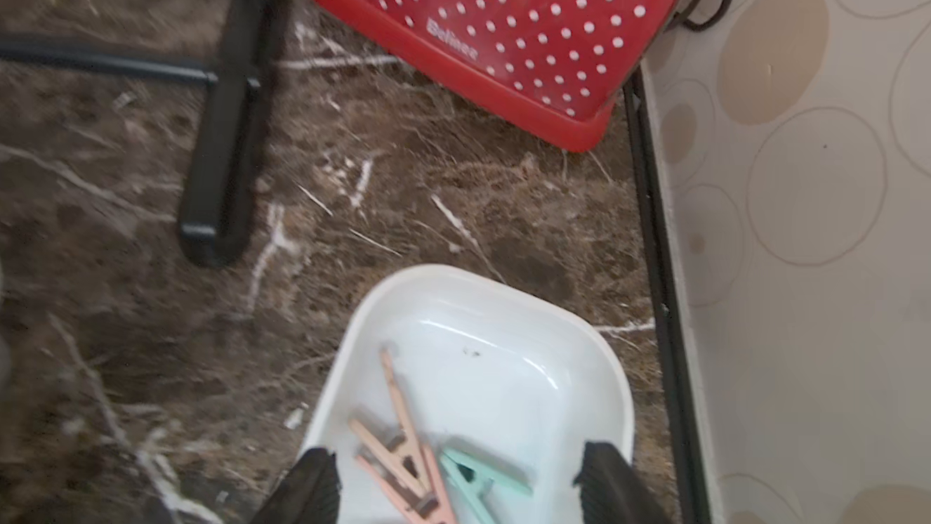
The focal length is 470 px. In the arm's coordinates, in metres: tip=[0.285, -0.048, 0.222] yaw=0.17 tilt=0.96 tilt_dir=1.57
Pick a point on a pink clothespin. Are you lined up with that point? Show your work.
Pink clothespin: at (416, 492)
Where the gripper would land if lowered straight down: (376, 464)
Gap right in the picture ~ 0.022 m
Gap up in the picture ~ -0.012 m
Picture right, in the arm's axes = (cos(yaw), sin(yaw)) = (cos(0.17), sin(0.17)) = (0.986, 0.169)
Picture up, in the arm's axes = (-sin(yaw), cos(yaw)) = (-0.169, 0.986)
Move = gap right * picture right + gap up * picture up = 0.022 * (0.986, 0.169) + (-0.012) * (-0.169, 0.986) = (0.024, -0.008) m
Target = tip + move = (0.285, -0.048) + (0.024, -0.008) = (0.309, -0.056) m
Distance to move = sqrt(0.024**2 + (-0.008)**2) = 0.025 m
Lined up (within 0.02 m)? 0.025 >= 0.02, so no
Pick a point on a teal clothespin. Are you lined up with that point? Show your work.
Teal clothespin: at (472, 475)
Where the gripper would land if lowered straight down: (376, 464)
Gap right in the picture ~ 0.058 m
Gap up in the picture ~ -0.004 m
Picture right, in the arm's axes = (cos(yaw), sin(yaw)) = (cos(0.17), sin(0.17)) = (0.986, 0.169)
Picture up, in the arm's axes = (-sin(yaw), cos(yaw)) = (-0.169, 0.986)
Move = gap right * picture right + gap up * picture up = 0.058 * (0.986, 0.169) + (-0.004) * (-0.169, 0.986) = (0.058, 0.006) m
Target = tip + move = (0.285, -0.048) + (0.058, 0.006) = (0.343, -0.042) m
Distance to move = sqrt(0.058**2 + 0.006**2) = 0.058 m
Lined up (within 0.02 m)? 0.058 >= 0.02, so no
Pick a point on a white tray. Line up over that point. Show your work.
White tray: at (510, 375)
Where the gripper would land if lowered straight down: (376, 464)
Gap right in the picture ~ 0.085 m
Gap up in the picture ~ 0.050 m
Picture right, in the arm's axes = (cos(yaw), sin(yaw)) = (cos(0.17), sin(0.17)) = (0.986, 0.169)
Picture up, in the arm's axes = (-sin(yaw), cos(yaw)) = (-0.169, 0.986)
Move = gap right * picture right + gap up * picture up = 0.085 * (0.986, 0.169) + 0.050 * (-0.169, 0.986) = (0.075, 0.064) m
Target = tip + move = (0.285, -0.048) + (0.075, 0.064) = (0.360, 0.016) m
Distance to move = sqrt(0.075**2 + 0.064**2) = 0.099 m
Lined up to begin with (within 0.02 m)? 0.099 >= 0.02, so no
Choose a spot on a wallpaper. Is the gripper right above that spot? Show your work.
Wallpaper: at (893, 123)
Where the gripper would land if lowered straight down: (376, 464)
Gap right in the picture ~ 0.282 m
Gap up in the picture ~ 0.174 m
Picture right, in the arm's axes = (cos(yaw), sin(yaw)) = (cos(0.17), sin(0.17)) = (0.986, 0.169)
Picture up, in the arm's axes = (-sin(yaw), cos(yaw)) = (-0.169, 0.986)
Move = gap right * picture right + gap up * picture up = 0.282 * (0.986, 0.169) + 0.174 * (-0.169, 0.986) = (0.249, 0.219) m
Target = tip + move = (0.285, -0.048) + (0.249, 0.219) = (0.534, 0.171) m
Distance to move = sqrt(0.249**2 + 0.219**2) = 0.332 m
Lined up (within 0.02 m)? 0.332 >= 0.02, so no
